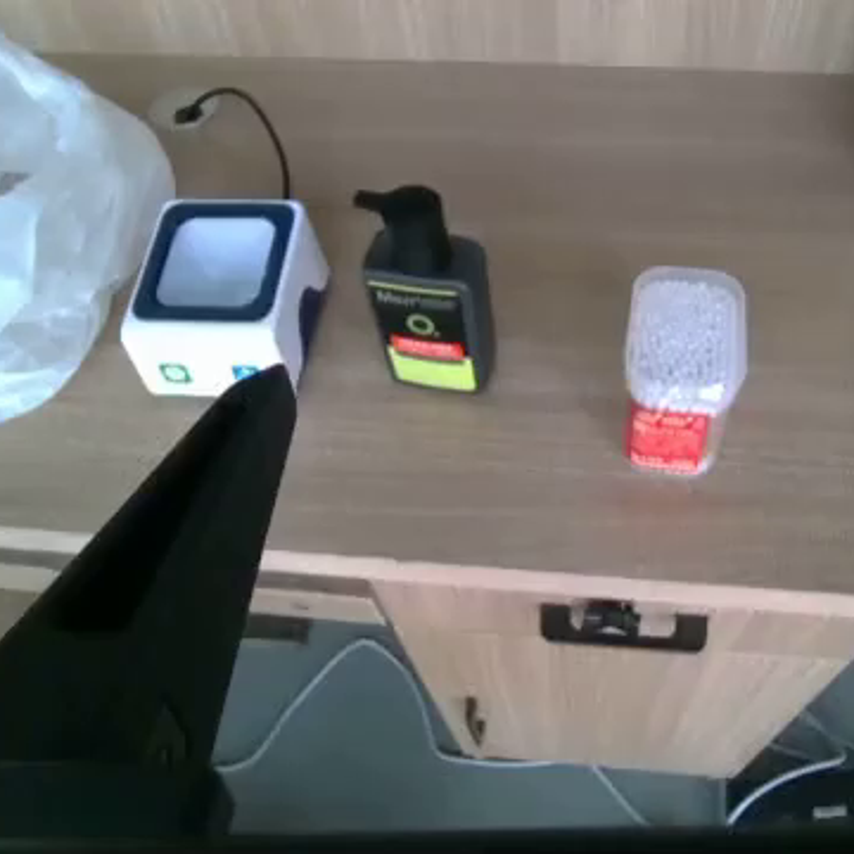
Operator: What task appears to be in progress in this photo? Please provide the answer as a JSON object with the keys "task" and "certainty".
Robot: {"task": "a gripper appears to be positioned over a counter, possibly to pick up or scan items", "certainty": "low"}
Operator: In this picture, how far from the camera is the dark pump bottle at <418, 309>?
Robot: 41.9 cm
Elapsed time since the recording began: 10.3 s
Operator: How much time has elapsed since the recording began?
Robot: The elapsed time since the recording began is 10.3 seconds.
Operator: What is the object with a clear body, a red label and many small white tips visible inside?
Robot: A container of cotton swabs
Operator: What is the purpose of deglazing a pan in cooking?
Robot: Deglazing uses liquid to loosen the browned bits from the bottom of a pan so that they may flavour a sauce.
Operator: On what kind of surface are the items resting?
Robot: The items are resting on a brownish wood-grain countertop.
Operator: Would you mind estimating how wide the dark pump bottle at <418, 309> is?
Robot: 6.4 cm
